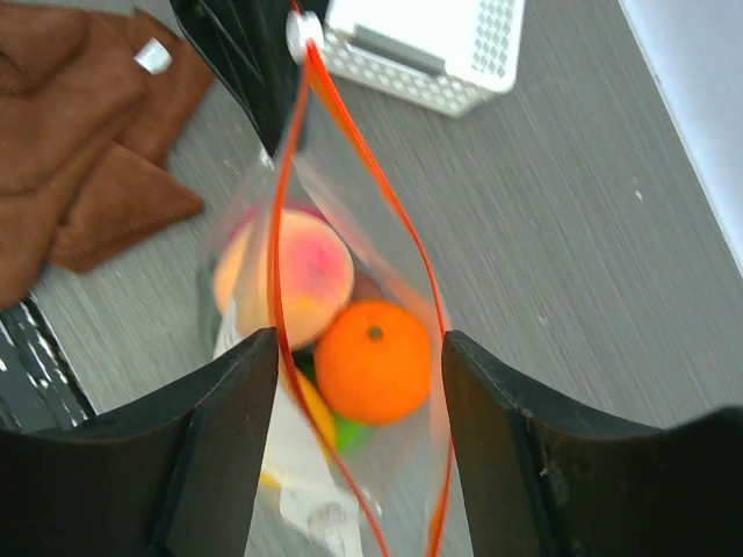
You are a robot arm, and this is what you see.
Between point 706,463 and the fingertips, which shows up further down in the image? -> Point 706,463 is further down in the image.
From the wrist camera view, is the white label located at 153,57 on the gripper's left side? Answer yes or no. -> Yes.
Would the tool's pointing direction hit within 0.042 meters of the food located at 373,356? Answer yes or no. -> No.
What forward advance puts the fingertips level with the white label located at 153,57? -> Still 0.283 meters.
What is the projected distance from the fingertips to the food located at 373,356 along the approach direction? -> It's 0.052 meters.
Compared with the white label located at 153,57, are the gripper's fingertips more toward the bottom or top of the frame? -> The gripper's fingertips are nearer the bottom of the frame than the white label located at 153,57.
